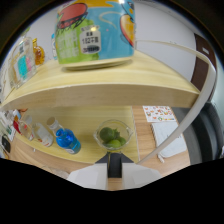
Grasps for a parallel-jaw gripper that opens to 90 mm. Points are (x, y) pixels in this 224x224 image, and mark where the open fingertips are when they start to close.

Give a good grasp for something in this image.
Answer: [[53, 140], [67, 125]]

